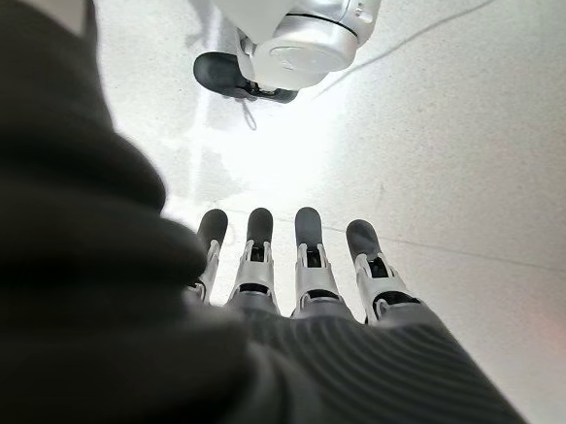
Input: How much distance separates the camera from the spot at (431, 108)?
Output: The camera is 499 mm from the spot at (431, 108).
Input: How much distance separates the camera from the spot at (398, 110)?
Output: The camera is 497 mm from the spot at (398, 110).
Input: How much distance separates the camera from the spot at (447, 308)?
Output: The camera is 611 mm from the spot at (447, 308).
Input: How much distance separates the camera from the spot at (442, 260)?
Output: The camera is 582 mm from the spot at (442, 260).
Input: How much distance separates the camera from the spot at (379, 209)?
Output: The camera is 547 mm from the spot at (379, 209).
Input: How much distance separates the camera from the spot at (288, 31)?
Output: The camera is 205 mm from the spot at (288, 31).
